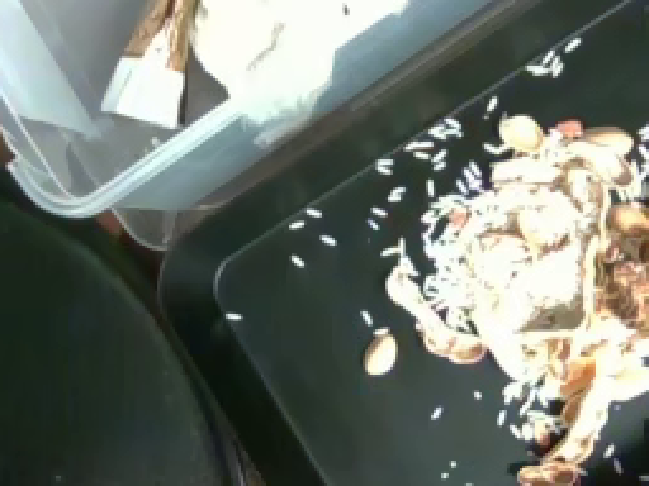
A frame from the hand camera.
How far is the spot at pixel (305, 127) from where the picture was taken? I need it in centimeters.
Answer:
32.2 cm
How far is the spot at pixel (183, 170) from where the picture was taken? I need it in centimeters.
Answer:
28.3 cm
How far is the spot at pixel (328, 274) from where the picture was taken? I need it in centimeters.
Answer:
34.5 cm
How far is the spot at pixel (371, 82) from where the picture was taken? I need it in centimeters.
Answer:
31.7 cm
